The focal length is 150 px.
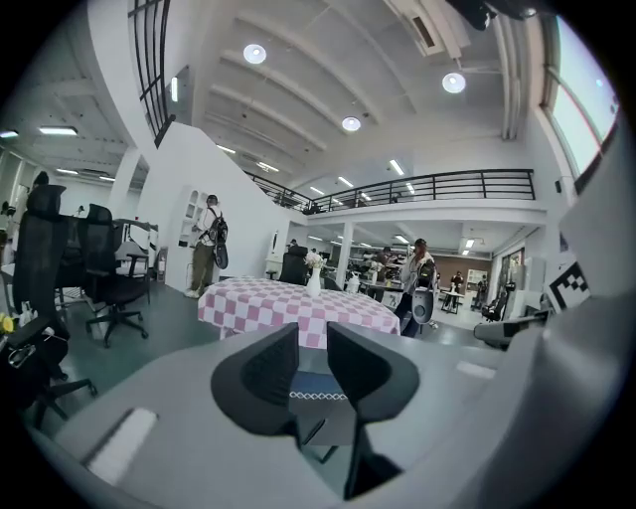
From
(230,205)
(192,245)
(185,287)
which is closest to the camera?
(185,287)

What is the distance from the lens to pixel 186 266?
219.0cm

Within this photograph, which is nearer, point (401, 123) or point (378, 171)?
point (401, 123)

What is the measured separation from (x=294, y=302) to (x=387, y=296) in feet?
14.994

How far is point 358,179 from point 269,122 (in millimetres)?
4204

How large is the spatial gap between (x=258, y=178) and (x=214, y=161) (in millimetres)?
2556

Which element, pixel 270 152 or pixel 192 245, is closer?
pixel 192 245

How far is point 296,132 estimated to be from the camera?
16.351ft

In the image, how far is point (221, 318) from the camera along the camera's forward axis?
2.439ft

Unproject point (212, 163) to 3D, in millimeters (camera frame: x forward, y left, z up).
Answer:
(2685, 2272, 1974)

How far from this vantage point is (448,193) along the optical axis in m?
2.877

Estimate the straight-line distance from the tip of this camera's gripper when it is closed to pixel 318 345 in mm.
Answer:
807

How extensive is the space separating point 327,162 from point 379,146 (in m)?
2.204

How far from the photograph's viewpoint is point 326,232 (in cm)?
670.2

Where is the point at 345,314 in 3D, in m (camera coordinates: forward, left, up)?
(0.781, -0.174, -0.349)

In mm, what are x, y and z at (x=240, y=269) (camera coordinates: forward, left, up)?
(3377, 1749, -441)

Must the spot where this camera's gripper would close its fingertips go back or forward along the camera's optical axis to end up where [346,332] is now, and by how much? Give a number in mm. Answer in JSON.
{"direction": "back", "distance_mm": 30}

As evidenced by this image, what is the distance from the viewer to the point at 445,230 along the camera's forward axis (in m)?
3.648

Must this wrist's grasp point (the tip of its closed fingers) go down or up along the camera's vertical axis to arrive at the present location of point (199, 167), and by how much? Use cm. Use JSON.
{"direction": "up", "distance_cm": 184.8}

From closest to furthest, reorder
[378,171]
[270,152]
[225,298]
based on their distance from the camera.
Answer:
[225,298], [378,171], [270,152]

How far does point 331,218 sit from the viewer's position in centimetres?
567.2

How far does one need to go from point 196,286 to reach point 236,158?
572.8 cm

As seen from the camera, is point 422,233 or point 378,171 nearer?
point 422,233

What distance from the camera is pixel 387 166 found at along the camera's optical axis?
4659 mm

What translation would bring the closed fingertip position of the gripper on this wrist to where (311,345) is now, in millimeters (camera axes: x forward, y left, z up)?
(650, 21, -475)

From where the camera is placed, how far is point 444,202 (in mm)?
2804

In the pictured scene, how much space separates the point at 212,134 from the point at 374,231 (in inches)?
300.51
